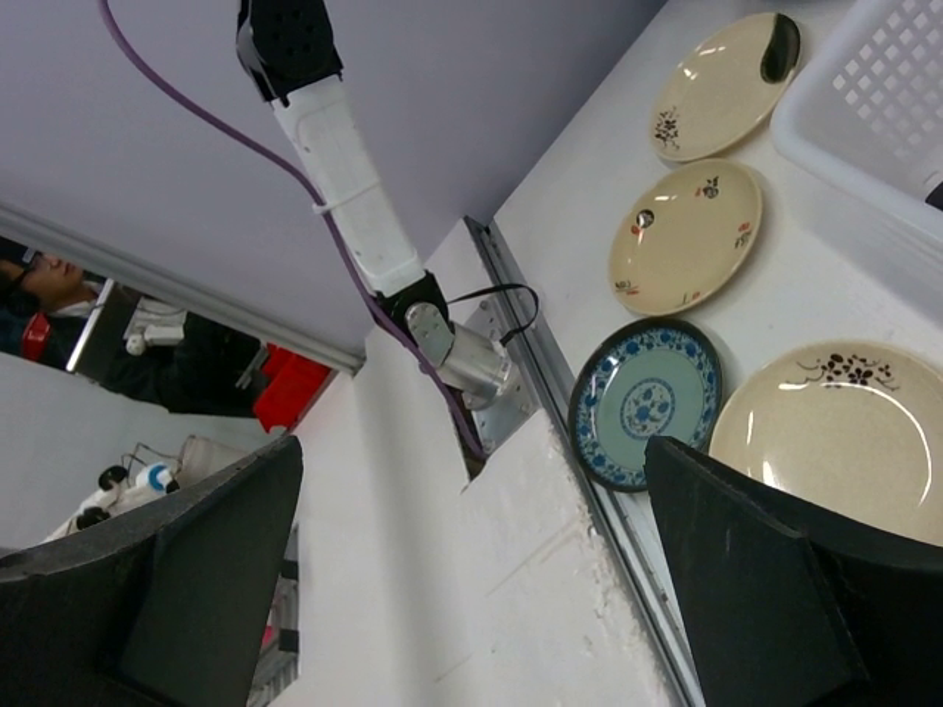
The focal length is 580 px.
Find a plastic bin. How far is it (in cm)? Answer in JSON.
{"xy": [859, 118], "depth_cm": 35.9}
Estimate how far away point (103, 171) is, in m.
0.712
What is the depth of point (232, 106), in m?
0.689
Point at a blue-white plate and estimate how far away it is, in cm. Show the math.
Pixel: (653, 382)
Edge pixels: (575, 451), (714, 349)
Size in the image = sqrt((714 - 575)^2 + (451 - 349)^2) = 172 px
True size ≈ 14.6 cm
Depth = focal length * true size / size in the image = 580 * 14.6 / 172 = 49.2 cm
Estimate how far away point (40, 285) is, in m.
1.464
